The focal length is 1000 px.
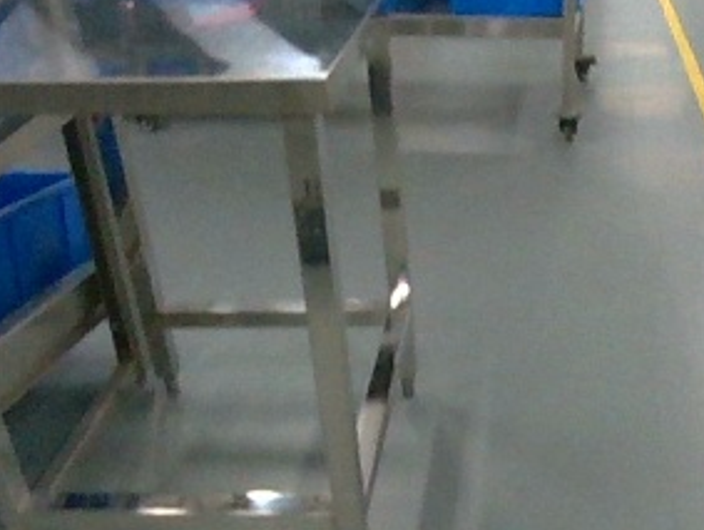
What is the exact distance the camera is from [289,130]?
1.12 m

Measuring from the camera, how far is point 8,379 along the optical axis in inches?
66.63

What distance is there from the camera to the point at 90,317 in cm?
197.2

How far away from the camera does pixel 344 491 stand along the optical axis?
53.19 inches

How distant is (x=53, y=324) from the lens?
1.84 metres

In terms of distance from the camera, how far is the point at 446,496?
166.9 cm

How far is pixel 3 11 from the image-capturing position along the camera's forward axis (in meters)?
1.49

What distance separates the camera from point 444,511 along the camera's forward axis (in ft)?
5.36
